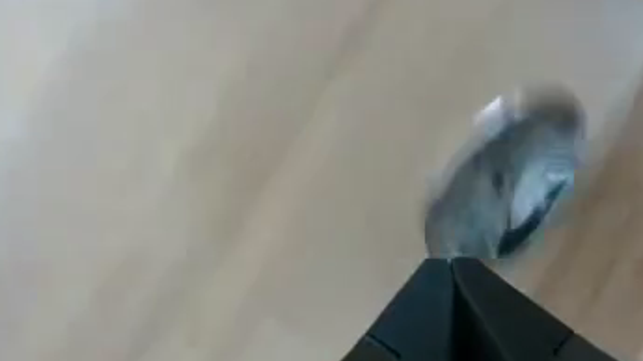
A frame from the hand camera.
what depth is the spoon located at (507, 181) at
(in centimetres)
15.4 centimetres
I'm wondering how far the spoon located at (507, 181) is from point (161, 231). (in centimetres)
9.7 centimetres
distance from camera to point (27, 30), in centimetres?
18.3 centimetres
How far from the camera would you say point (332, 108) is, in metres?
0.164 metres
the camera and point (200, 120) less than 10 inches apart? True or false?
true
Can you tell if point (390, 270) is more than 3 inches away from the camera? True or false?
true
